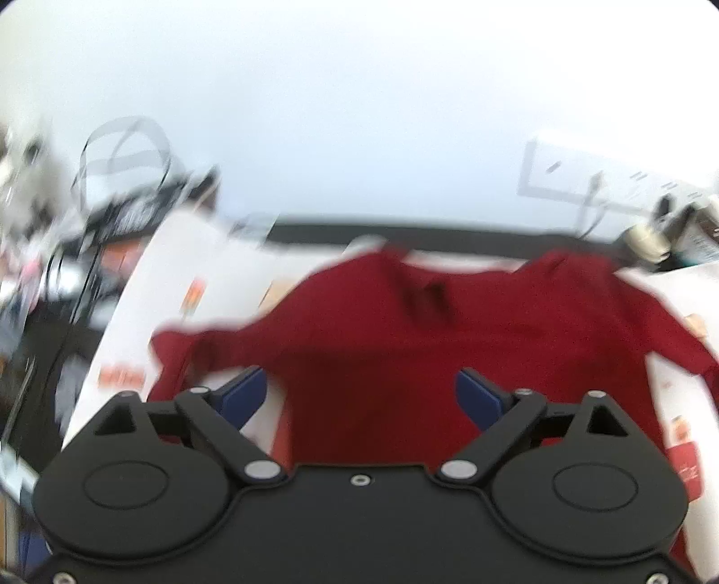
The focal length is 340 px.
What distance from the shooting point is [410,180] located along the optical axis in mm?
497

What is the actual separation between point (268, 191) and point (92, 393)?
1.385 ft

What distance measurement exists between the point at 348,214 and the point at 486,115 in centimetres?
27.2

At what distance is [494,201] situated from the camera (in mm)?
491

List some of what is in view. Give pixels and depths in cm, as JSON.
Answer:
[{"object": "dark red long-sleeved sweater", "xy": [404, 350], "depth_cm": 33.7}, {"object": "white printed sheet", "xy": [179, 269], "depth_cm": 38.1}]

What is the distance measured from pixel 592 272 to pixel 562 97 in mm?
256

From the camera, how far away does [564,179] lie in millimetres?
433

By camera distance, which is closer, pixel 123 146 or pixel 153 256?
pixel 153 256

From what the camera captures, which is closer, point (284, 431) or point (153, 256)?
point (284, 431)

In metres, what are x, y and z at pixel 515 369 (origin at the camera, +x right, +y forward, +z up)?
(0.162, 0.315, -0.076)

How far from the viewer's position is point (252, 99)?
1.434 feet

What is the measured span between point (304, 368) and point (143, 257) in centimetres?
26.4

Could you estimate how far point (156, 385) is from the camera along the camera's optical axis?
247 millimetres

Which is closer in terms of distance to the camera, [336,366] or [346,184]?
[336,366]

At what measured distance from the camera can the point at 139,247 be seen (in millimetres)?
408

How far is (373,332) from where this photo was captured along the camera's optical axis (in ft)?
1.164

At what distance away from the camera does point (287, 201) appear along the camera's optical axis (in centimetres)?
55.5

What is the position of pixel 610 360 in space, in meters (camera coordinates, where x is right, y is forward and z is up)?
(0.295, 0.308, -0.076)
